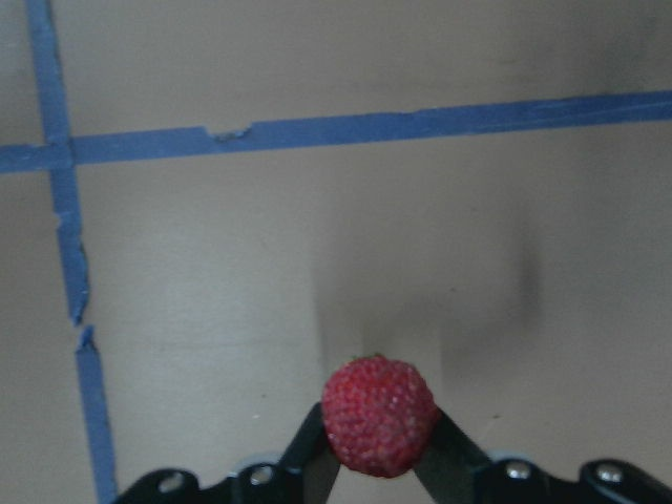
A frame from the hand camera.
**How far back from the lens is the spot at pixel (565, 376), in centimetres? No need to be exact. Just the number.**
18

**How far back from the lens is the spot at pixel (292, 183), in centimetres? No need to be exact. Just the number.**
17

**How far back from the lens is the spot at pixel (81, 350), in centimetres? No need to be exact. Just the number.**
18

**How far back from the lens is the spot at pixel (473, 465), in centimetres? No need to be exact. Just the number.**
11

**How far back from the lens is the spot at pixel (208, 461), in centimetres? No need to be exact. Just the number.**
19

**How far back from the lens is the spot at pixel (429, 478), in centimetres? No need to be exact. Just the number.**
14

